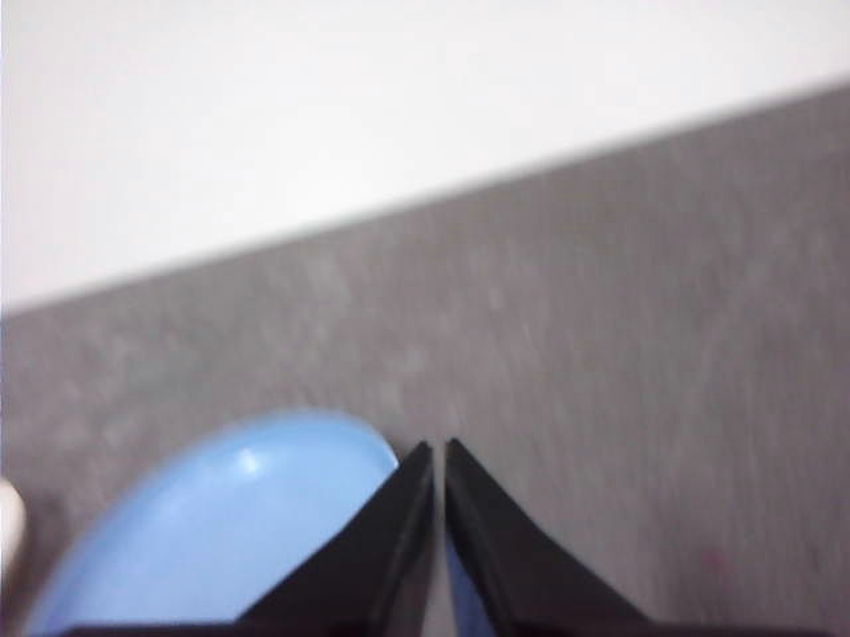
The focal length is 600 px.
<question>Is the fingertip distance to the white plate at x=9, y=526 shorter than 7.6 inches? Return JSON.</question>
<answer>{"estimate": false}</answer>
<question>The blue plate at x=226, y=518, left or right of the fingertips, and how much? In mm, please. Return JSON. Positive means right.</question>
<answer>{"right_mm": -123}</answer>
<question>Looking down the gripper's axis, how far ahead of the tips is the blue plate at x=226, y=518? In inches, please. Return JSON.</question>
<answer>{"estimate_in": 7.2}</answer>
